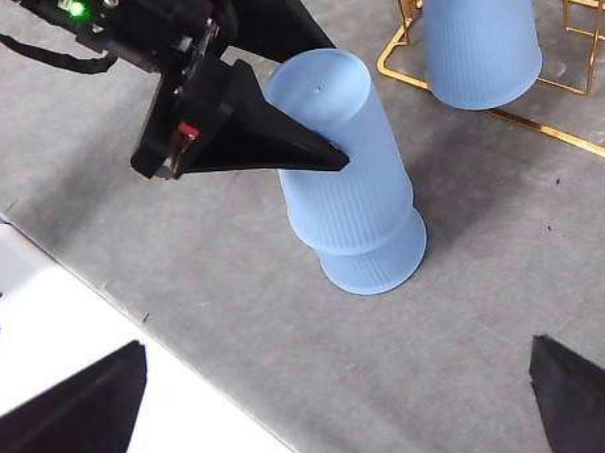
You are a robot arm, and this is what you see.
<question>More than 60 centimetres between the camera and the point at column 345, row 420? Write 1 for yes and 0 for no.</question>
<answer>0</answer>
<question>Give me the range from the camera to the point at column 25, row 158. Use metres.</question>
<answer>0.632 metres</answer>
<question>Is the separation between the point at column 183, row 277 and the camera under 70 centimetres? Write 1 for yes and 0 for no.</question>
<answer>1</answer>
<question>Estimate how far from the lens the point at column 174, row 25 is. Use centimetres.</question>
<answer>24.8 centimetres</answer>
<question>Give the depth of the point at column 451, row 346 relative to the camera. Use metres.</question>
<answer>0.387 metres</answer>
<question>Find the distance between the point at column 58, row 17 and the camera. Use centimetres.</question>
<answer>24.9 centimetres</answer>
